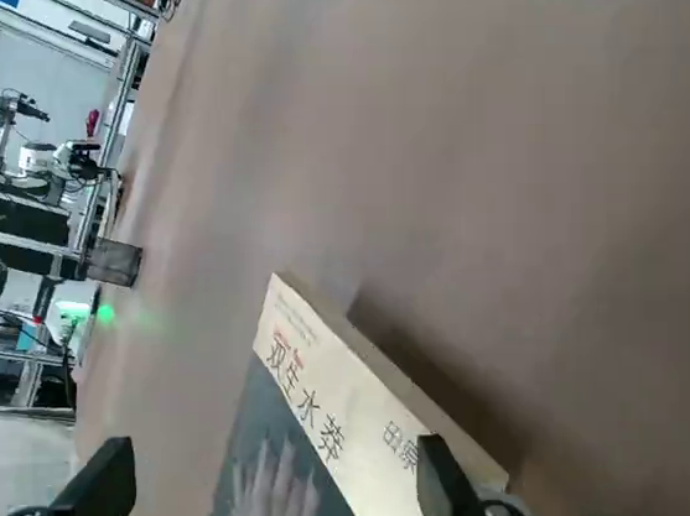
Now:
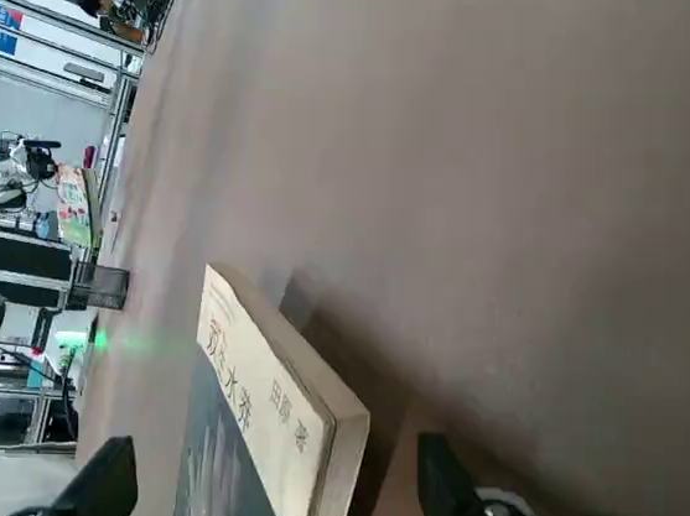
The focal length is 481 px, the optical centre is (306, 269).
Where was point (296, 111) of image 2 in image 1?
[366, 115]
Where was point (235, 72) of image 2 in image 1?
[281, 58]
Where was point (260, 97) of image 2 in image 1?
[316, 91]
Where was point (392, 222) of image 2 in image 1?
[499, 258]
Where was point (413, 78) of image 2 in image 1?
[529, 105]
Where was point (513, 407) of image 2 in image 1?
[671, 492]
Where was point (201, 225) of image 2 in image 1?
[236, 216]
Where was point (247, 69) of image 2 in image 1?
[297, 58]
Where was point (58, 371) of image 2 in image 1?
[58, 341]
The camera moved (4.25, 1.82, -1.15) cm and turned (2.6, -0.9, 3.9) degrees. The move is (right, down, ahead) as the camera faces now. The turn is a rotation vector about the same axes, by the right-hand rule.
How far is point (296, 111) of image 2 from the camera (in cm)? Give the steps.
Same point in image 1: (366, 115)
Lens distortion: small
Corrected for the turn = (366, 115) rotated by (-2.6, 0.9, -3.9) degrees = (363, 135)
Disparity in x = 363 - 296 = 67 px
Pixels from centre = 363 - 306 = 57 px
Depth = (focal length * move right - pixels from centre * move ahead) / disparity = (481 * 4.25 - 57 * (-1.15)) / 67 = (2044.25 - (-65.55)) / 67 = 2109.8 / 67 = 31.5 cm
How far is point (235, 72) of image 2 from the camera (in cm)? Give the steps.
Same point in image 1: (281, 58)
Lens distortion: small
Corrected for the turn = (281, 58) rotated by (-2.6, 0.9, -3.9) degrees = (276, 86)
Disparity in x = 276 - 235 = 41 px
Pixels from centre = 276 - 306 = -30 px
Depth = (focal length * move right - pixels from centre * move ahead) / disparity = (481 * 4.25 - (-30) * (-1.15)) / 41 = (2044.25 - 34.5) / 41 = 2009.75 / 41 = 49.0 cm
